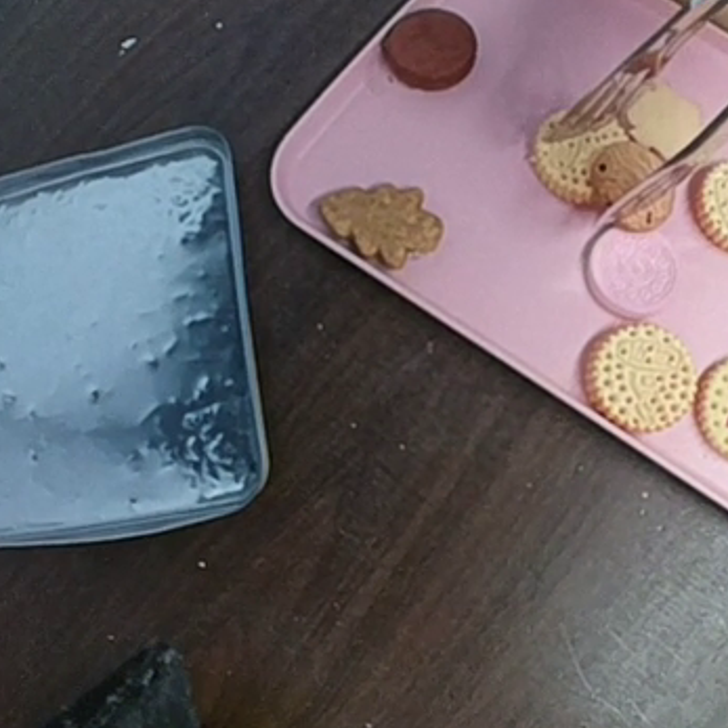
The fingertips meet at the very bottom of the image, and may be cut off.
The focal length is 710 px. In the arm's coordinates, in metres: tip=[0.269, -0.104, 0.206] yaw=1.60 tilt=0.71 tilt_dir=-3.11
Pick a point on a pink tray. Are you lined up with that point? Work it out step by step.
Pink tray: at (554, 17)
Going straight down, the gripper lands at: (464, 585)
Error right in the image ≈ 0.047 m
Error up in the image ≈ 0.283 m
Image right, in the arm's axes = (cos(yaw), sin(yaw)) = (cos(1.60), sin(1.60)) = (-0.029, 1.000)
Image up, in the arm's axes = (-sin(yaw), cos(yaw)) = (-1.000, -0.029)
Move = error right × image right + error up × image up = 0.047 × (-0.029, 1.000) + 0.283 × (-1.000, -0.029) = (-0.284, 0.039) m
New position = tip + move = (0.269, -0.104) + (-0.284, 0.039) = (-0.015, -0.065) m
Length of the move = √((-0.284)² + 0.039²) = 0.287 m
Lined up (within 0.02 m)? 0.287 ≥ 0.02, so no
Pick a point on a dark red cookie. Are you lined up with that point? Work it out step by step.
Dark red cookie: at (429, 45)
Going straight down, the gripper lands at: (464, 585)
Error right in the image ≈ -0.019 m
Error up in the image ≈ 0.251 m
Image right, in the arm's axes = (cos(yaw), sin(yaw)) = (cos(1.60), sin(1.60)) = (-0.029, 1.000)
Image up, in the arm's axes = (-sin(yaw), cos(yaw)) = (-1.000, -0.029)
Move = error right × image right + error up × image up = -0.019 × (-0.029, 1.000) + 0.251 × (-1.000, -0.029) = (-0.250, -0.026) m
New position = tip + move = (0.269, -0.104) + (-0.250, -0.026) = (0.019, -0.130) m
Length of the move = √((-0.250)² + (-0.026)²) = 0.251 m
Lined up (within 0.02 m)? 0.251 ≥ 0.02, so no
